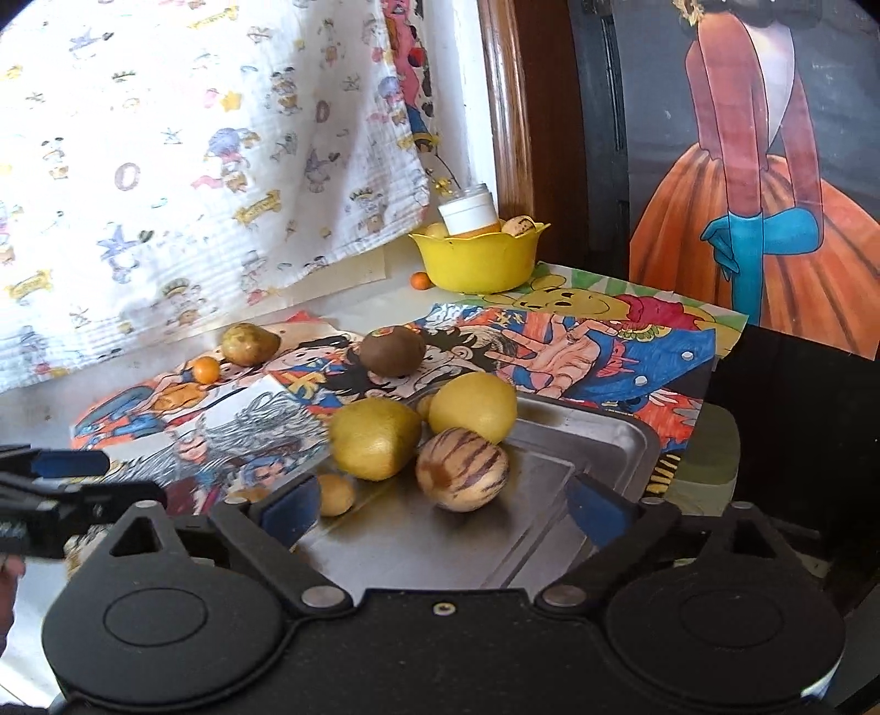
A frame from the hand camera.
- To put the orange fruit near column 206, row 368 at the image centre by sliding the object itself, should it move left or right?
- Right
- Would shifting the kiwi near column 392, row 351 a little to the right in the picture bring it closer to the orange fruit near column 206, row 368 there?
- No
